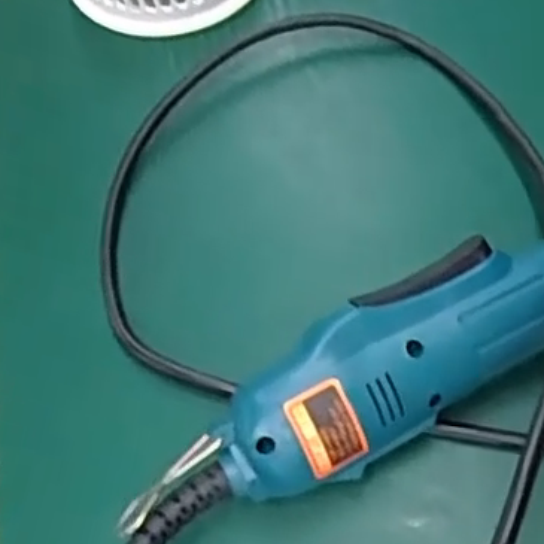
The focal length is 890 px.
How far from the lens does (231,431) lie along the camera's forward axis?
26.8 cm

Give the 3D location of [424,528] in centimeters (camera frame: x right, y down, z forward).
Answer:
(4.9, 8.2, 28.6)

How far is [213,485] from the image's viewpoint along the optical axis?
270 mm

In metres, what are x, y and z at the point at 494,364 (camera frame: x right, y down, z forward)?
(0.070, 0.029, 0.272)

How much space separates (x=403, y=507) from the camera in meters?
0.29

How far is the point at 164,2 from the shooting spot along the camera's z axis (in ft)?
1.23

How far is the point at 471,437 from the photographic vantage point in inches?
11.38

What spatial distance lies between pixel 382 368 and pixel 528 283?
0.06 metres

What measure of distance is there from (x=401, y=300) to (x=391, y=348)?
0.052 ft

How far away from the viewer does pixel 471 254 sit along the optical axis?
0.28 meters

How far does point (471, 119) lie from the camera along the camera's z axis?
1.169 feet

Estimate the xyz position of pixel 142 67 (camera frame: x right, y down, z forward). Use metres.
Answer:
(-0.054, -0.087, 0.384)

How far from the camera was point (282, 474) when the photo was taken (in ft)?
0.87

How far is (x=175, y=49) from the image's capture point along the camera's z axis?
0.38 metres

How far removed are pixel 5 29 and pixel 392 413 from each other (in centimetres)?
24.5
